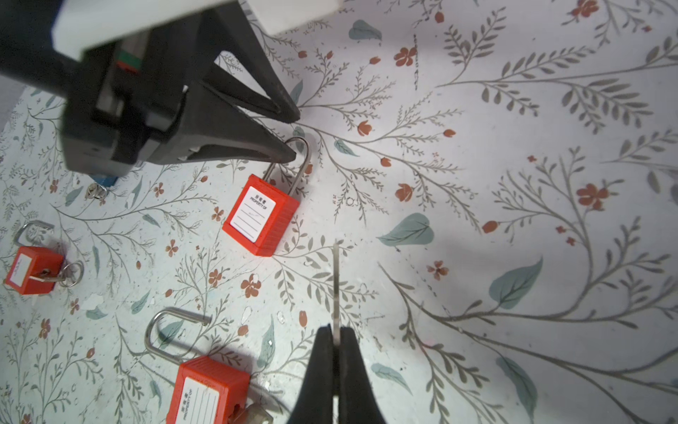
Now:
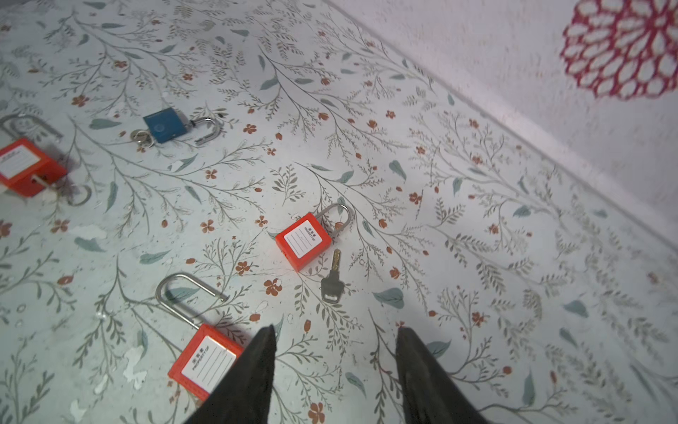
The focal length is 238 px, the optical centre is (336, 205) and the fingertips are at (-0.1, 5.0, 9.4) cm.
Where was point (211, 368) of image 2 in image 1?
[200, 412]
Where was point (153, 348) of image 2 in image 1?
[165, 395]
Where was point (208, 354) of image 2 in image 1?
[193, 397]
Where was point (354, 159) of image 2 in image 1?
[298, 64]
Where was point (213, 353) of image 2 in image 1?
[197, 395]
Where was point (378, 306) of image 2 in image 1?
[391, 254]
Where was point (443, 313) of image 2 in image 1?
[512, 217]
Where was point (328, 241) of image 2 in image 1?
[289, 198]
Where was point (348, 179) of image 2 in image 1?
[299, 96]
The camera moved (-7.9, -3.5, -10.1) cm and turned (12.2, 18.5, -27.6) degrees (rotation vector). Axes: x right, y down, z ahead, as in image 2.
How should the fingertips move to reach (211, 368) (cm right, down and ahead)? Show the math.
In image 1: (200, 412)
Lens distortion: small
Corrected for the turn = (200, 412) rotated by (-12.2, -18.5, 27.6) degrees = (-187, 468)
Disparity in x = -187 - 211 = -398 px
Pixels from centre = -187 - 336 = -523 px
Depth = (focal length * move right - pixels from centre * move ahead) / disparity = (238 * (-7.9) - (-523) * (-10.1)) / (-398) = (-1880.2 - 5282.3) / (-398) = -7162.5 / (-398) = 18.0 cm
Right of the camera ≈ -9.5 cm
Down from the camera ≈ 11.6 cm
From the fingertips = (right, down, depth) - fingertips = (-9.5, 11.6, 18.0) - (-0.1, 5.0, 9.4) = (-9.4, 6.6, 8.6) cm
Between the fingers? no
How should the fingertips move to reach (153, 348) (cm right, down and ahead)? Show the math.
In image 1: (165, 395)
Lens distortion: small
Corrected for the turn = (165, 395) rotated by (-12.2, -18.5, 27.6) degrees = (-246, 416)
Disparity in x = -246 - 153 = -399 px
Pixels from centre = -246 - 336 = -582 px
Depth = (focal length * move right - pixels from centre * move ahead) / disparity = (238 * (-7.9) - (-582) * (-10.1)) / (-399) = (-1880.2 - 5878.2) / (-399) = -7758.4 / (-399) = 19.4 cm
Right of the camera ≈ -15.0 cm
Down from the camera ≈ 11.0 cm
From the fingertips = (right, down, depth) - fingertips = (-15.0, 11.0, 19.4) - (-0.1, 5.0, 9.4) = (-14.9, 6.0, 10.0) cm
Between the fingers? no
